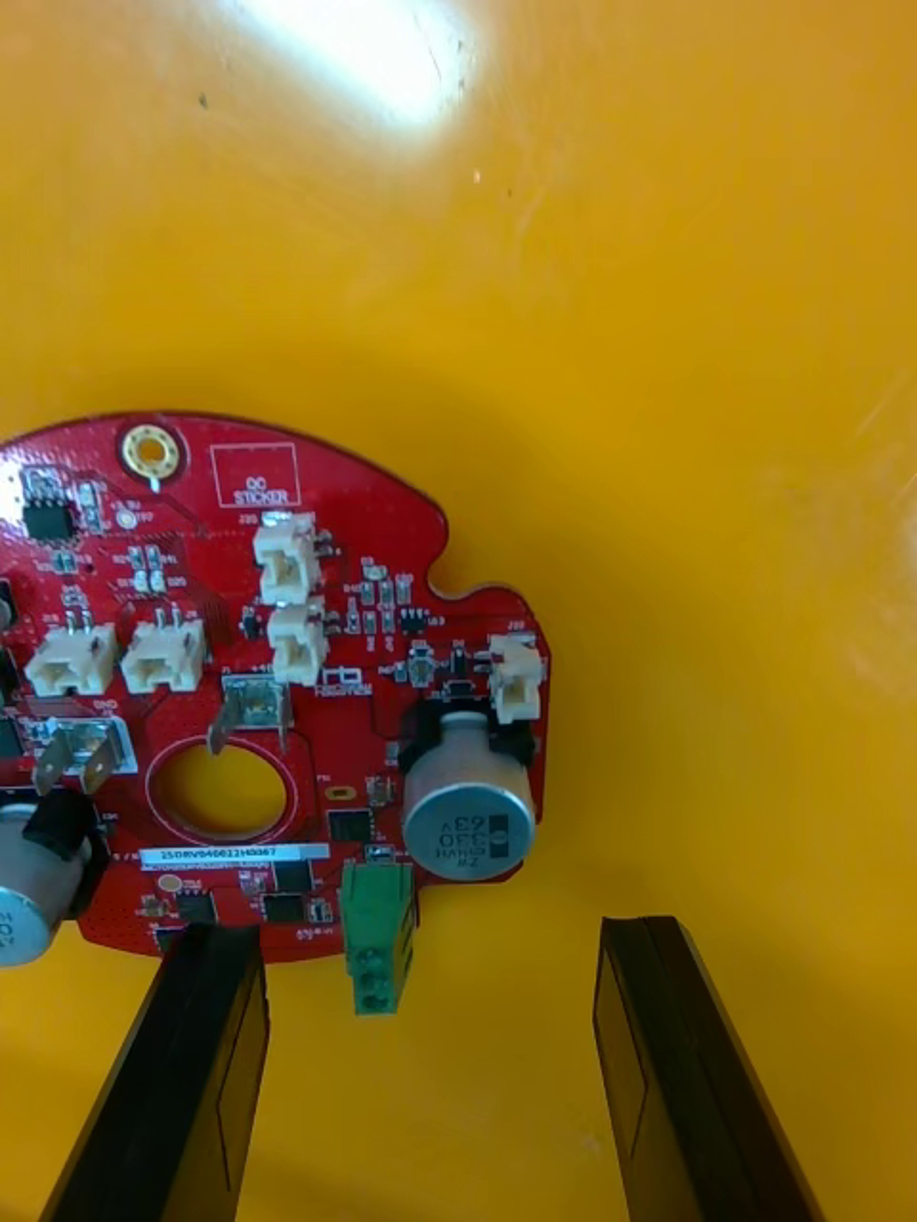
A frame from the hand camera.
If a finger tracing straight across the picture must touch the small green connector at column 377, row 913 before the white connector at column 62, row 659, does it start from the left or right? right
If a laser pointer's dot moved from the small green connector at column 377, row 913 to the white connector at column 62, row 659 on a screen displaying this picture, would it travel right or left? left
